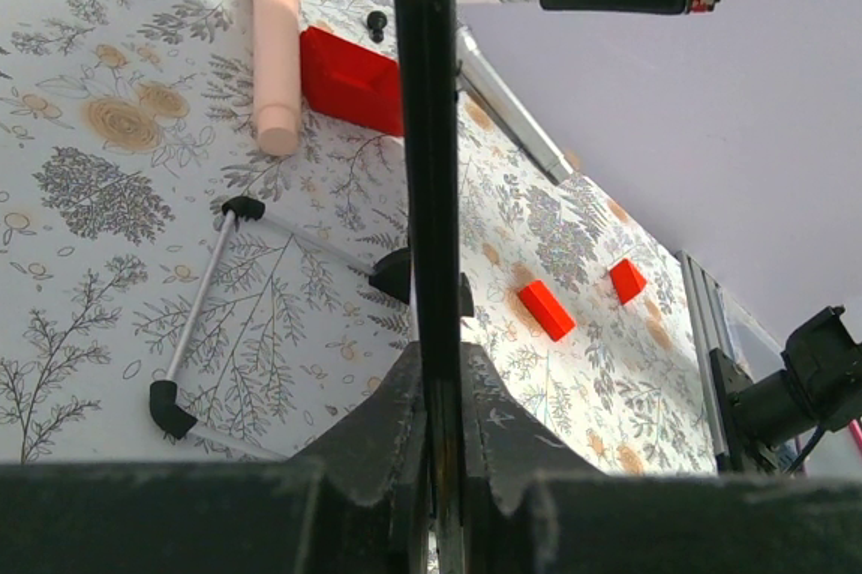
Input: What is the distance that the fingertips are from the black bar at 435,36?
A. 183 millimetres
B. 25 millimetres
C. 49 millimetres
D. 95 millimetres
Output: D.
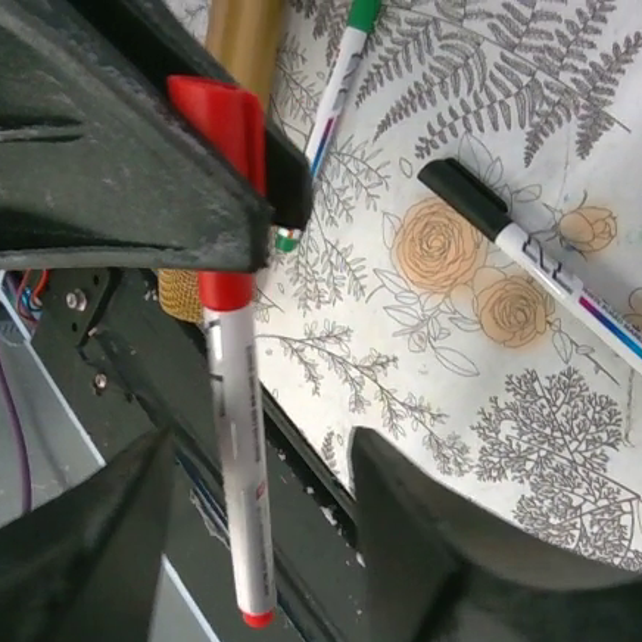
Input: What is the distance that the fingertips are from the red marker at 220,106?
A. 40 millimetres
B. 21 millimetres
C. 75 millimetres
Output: C.
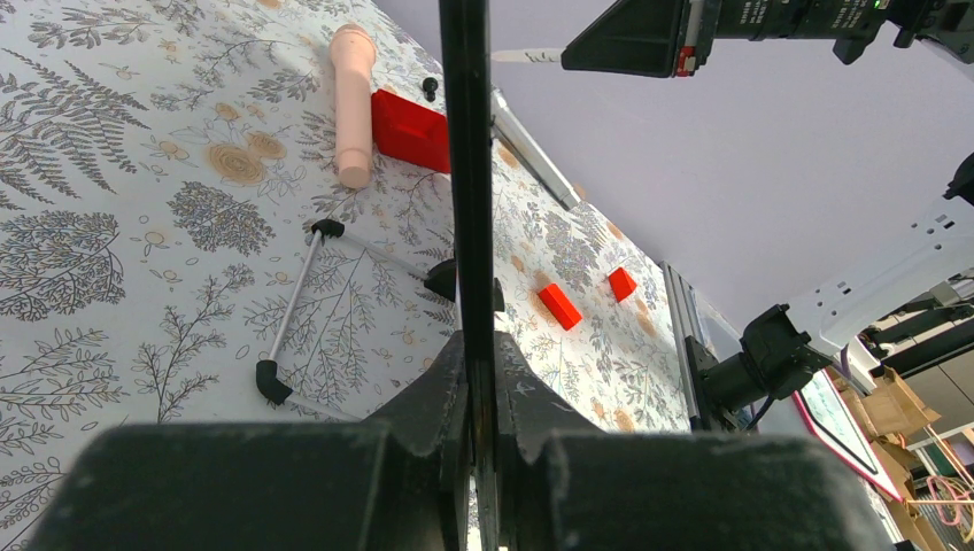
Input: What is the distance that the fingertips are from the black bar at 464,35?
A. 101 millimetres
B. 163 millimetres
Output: A.
